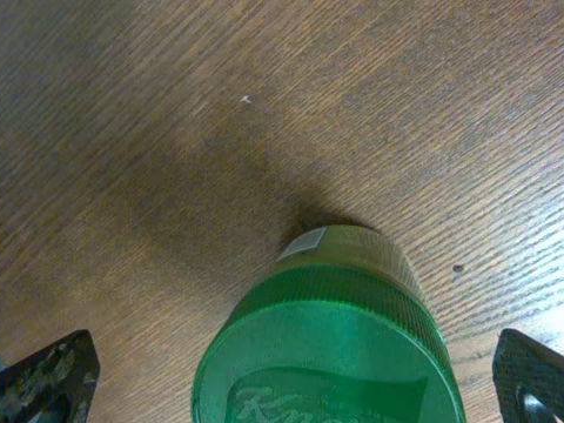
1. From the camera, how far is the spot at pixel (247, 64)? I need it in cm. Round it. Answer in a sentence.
The depth at the spot at pixel (247, 64) is 16 cm.
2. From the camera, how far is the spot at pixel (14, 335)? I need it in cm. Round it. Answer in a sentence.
The depth at the spot at pixel (14, 335) is 22 cm.
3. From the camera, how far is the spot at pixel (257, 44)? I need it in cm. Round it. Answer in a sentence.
The depth at the spot at pixel (257, 44) is 16 cm.
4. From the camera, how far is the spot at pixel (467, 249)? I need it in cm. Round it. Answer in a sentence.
The depth at the spot at pixel (467, 249) is 15 cm.
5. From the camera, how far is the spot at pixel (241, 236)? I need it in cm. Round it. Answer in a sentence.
The depth at the spot at pixel (241, 236) is 18 cm.
